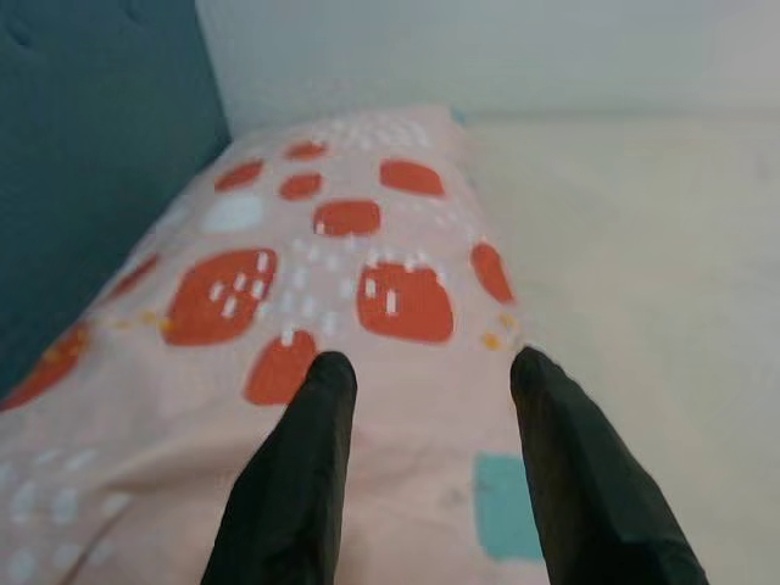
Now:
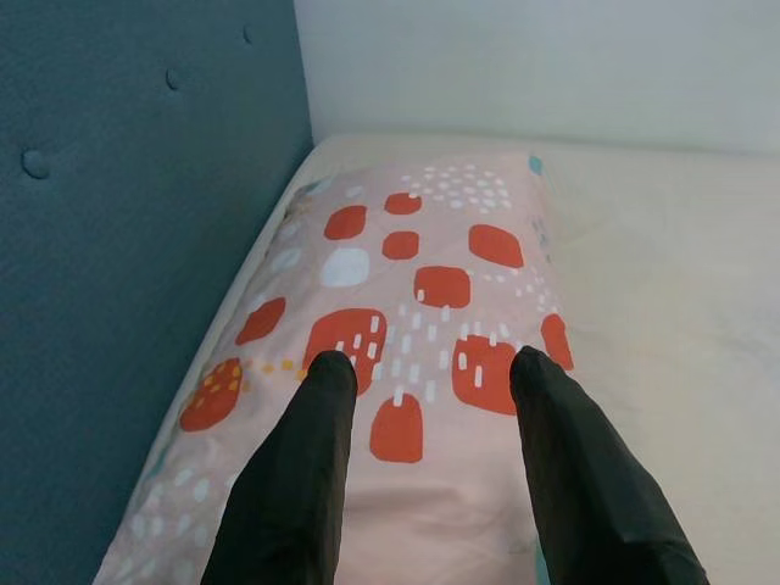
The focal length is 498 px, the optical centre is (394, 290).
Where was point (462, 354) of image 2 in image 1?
[370, 281]
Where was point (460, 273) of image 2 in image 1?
[368, 204]
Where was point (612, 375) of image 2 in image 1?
[566, 321]
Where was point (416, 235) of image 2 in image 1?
[319, 176]
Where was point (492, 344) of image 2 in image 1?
[409, 270]
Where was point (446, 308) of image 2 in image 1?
[351, 238]
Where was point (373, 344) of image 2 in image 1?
[259, 282]
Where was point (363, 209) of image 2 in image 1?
[261, 160]
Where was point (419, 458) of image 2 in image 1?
hidden
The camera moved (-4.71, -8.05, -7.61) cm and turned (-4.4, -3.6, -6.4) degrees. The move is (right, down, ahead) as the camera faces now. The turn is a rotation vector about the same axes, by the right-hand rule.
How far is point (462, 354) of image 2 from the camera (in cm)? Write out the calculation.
In image 1: (370, 281)
Lens distortion: small
Without the rotation = (370, 281) rotated by (4.4, 3.6, 6.4) degrees = (405, 242)
Parallax in y = 242 - 354 = -112 px
Pixels from centre = 242 - 290 = -48 px
Depth = (focal length * move down - pixels from centre * move ahead) / parallax = (498 * (-8.05) - (-48) * (-7.61)) / (-112) = (-4008.9 - 365.28) / (-112) = -4374.18 / (-112) = 39.1 cm
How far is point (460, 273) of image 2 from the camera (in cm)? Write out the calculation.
In image 1: (368, 204)
Lens distortion: small
Without the rotation = (368, 204) rotated by (4.4, 3.6, 6.4) degrees = (411, 163)
Parallax in y = 163 - 273 = -110 px
Pixels from centre = 163 - 290 = -127 px
Depth = (focal length * move down - pixels from centre * move ahead) / parallax = (498 * (-8.05) - (-127) * (-7.61)) / (-110) = (-4008.9 - 966.47) / (-110) = -4975.37 / (-110) = 45.2 cm
